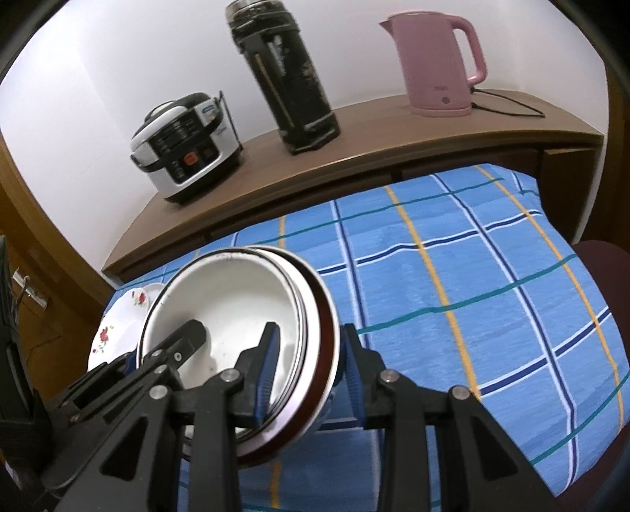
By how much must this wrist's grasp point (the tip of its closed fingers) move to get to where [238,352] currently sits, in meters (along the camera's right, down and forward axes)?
(-0.046, 0.018, 0.018)

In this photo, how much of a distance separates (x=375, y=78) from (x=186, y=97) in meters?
0.509

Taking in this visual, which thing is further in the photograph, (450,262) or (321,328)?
(450,262)

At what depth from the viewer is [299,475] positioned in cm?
13.3

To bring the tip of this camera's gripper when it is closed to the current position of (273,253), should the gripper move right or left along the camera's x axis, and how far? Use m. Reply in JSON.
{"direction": "left", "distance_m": 0.018}

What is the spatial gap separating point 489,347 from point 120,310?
507 millimetres

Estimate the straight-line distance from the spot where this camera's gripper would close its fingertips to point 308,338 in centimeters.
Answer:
3.6

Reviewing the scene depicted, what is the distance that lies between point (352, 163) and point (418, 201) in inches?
4.43

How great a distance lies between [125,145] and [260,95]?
0.504 meters

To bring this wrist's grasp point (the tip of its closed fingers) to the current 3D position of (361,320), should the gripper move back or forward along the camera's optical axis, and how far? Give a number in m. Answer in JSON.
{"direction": "forward", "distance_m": 0.079}

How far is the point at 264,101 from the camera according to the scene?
1.857 feet

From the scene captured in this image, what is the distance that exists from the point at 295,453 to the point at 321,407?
114mm

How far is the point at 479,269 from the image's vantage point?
0.627ft

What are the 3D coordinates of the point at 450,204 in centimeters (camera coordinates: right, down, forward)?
(17.9, -8.1, 25.6)

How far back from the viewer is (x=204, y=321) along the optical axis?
6.10 inches

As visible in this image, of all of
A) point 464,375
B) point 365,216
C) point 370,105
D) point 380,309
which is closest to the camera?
point 464,375

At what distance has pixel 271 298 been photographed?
5.55 inches

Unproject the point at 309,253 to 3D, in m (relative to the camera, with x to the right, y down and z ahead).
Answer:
(0.003, -0.019, 0.285)

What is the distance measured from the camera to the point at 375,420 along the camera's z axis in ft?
0.204

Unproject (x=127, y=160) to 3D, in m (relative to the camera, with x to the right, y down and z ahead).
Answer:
(-0.614, -0.374, 0.592)

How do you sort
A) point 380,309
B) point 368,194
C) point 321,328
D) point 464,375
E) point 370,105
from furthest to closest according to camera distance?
point 370,105 → point 368,194 → point 380,309 → point 464,375 → point 321,328

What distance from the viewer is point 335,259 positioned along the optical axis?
0.869ft

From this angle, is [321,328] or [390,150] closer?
[321,328]

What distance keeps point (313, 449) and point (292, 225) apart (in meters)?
0.270

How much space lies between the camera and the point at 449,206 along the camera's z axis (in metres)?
0.256

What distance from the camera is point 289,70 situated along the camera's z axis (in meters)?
0.288
